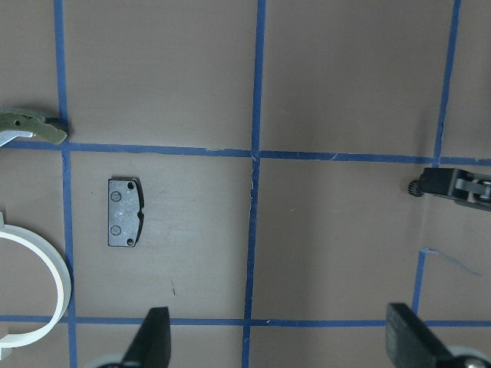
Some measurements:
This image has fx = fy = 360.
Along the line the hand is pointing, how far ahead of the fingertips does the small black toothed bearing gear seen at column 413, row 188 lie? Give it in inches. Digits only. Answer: 12.7
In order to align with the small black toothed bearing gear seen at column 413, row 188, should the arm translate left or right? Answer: right
